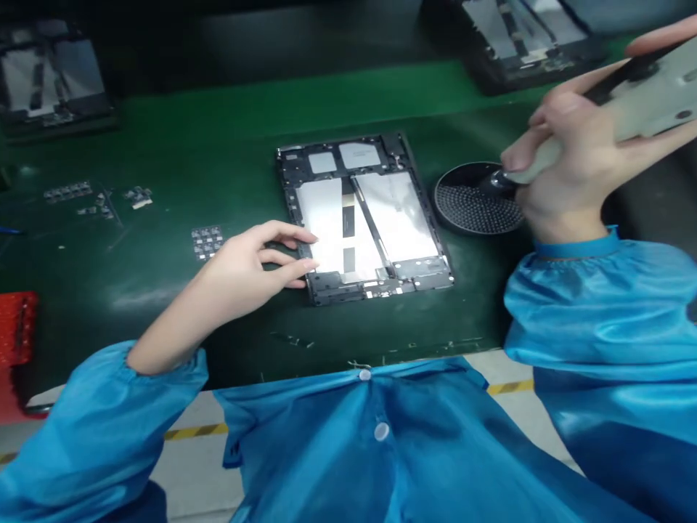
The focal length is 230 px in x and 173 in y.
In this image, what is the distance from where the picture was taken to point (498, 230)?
0.28 meters

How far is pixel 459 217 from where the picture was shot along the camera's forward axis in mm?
282

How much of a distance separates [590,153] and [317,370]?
1.040 feet

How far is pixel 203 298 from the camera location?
0.16m

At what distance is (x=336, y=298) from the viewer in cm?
23.6

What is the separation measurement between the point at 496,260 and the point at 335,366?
246mm

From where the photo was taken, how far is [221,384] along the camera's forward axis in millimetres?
234

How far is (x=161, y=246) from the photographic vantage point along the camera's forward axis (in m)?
0.25

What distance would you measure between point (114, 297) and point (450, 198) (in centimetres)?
43.3

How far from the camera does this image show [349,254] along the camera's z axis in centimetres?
24.6

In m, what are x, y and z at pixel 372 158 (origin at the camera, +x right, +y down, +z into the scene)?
(0.026, -0.160, 0.267)

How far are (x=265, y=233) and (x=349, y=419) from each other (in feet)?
0.99

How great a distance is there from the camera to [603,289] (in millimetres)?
211

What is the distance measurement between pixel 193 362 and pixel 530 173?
14.61 inches

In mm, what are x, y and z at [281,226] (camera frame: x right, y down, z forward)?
(-65, -45, 209)

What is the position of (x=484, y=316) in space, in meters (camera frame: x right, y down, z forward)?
(0.152, 0.082, 0.282)

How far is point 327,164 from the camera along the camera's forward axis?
25.9 centimetres
